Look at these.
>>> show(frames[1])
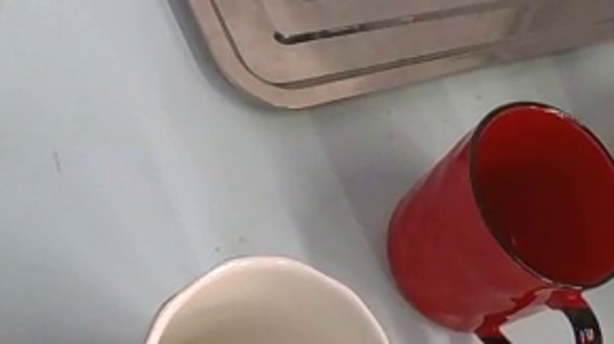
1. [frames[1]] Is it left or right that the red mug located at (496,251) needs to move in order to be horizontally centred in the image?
left
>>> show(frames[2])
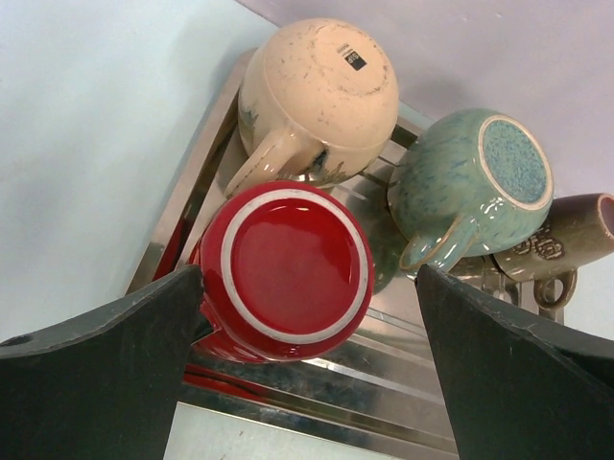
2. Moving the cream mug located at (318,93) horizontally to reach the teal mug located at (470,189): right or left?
right
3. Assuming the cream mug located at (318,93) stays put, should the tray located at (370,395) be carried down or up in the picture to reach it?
up
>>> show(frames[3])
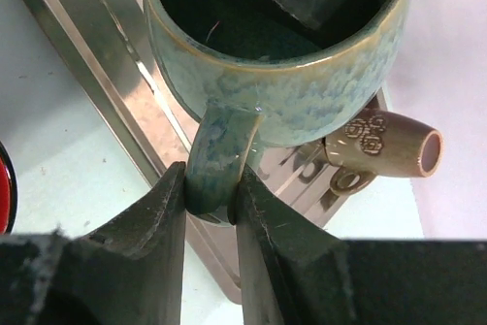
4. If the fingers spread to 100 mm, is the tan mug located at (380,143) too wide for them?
no
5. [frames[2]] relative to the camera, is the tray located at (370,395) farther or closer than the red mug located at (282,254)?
farther
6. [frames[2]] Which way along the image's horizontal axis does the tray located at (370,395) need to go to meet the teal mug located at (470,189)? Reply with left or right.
right
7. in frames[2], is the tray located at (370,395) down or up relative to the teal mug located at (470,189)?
down
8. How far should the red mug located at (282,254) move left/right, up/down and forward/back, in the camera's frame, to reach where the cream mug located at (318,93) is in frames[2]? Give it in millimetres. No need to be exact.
17 mm to the right, 84 mm up, 37 mm forward
